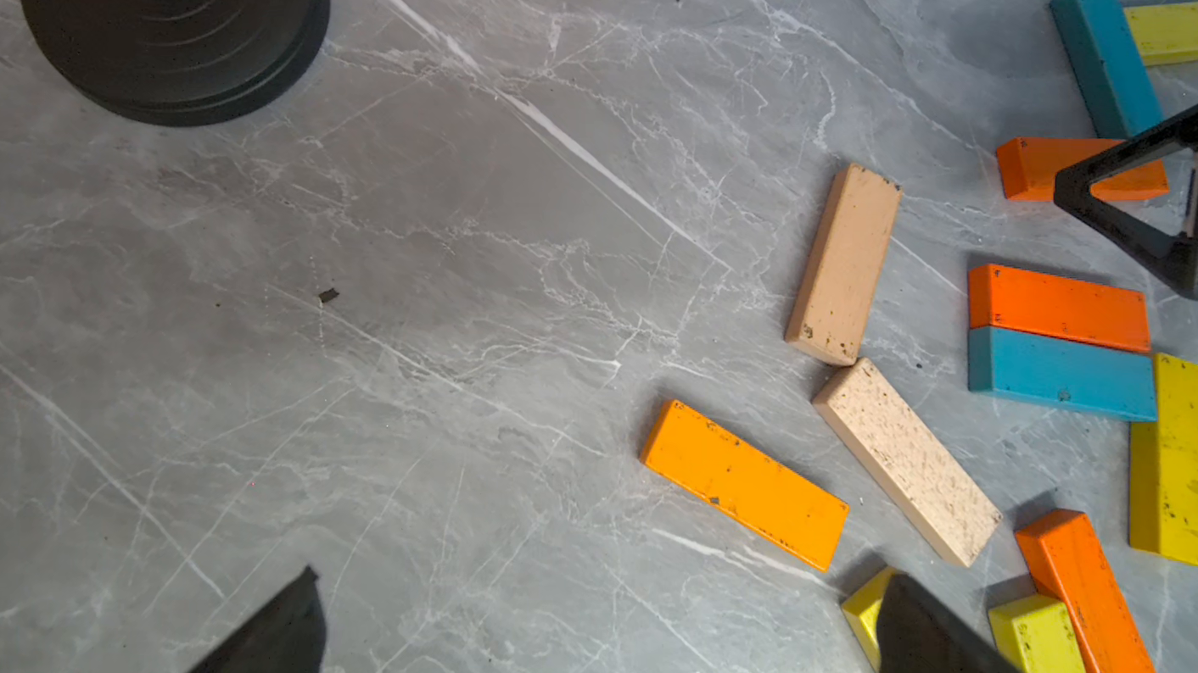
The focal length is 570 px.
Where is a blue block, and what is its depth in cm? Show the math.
Pixel: (1022, 367)
Endpoints: (968, 356), (1153, 391)
Size in the image = √((1153 − 968)² + (391 − 356)²) = 188 px
True size ≈ 9.0 cm
Distance = focal length × true size / size in the image = 570 × 9.0 / 188 = 27.3 cm
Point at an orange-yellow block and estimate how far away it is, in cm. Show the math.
Pixel: (768, 497)
Endpoints: (653, 428), (838, 540)
Size in the image = √((838 − 653)² + (540 − 428)²) = 216 px
True size ≈ 8.8 cm
Distance = focal length × true size / size in the image = 570 × 8.8 / 216 = 23.2 cm
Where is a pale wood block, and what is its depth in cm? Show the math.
Pixel: (858, 403)
Endpoints: (881, 487), (937, 439)
Size in the image = √((937 − 881)² + (487 − 439)²) = 74 px
True size ≈ 3.2 cm
Distance = focal length × true size / size in the image = 570 × 3.2 / 74 = 24.6 cm
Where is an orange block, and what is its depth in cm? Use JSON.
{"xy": [1061, 547], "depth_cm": 25.0}
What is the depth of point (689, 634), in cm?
23.0
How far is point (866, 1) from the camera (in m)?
0.315
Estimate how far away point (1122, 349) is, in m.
0.277
